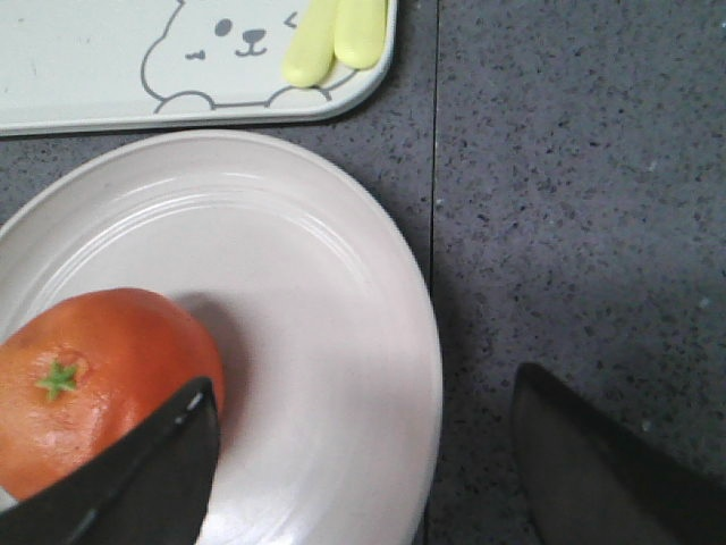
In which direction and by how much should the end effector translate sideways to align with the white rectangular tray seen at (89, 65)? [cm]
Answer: 14.1 cm left
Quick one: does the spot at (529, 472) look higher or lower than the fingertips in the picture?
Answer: lower
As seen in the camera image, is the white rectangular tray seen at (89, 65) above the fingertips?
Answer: yes
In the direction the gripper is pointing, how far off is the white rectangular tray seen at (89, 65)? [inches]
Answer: 7.9 in
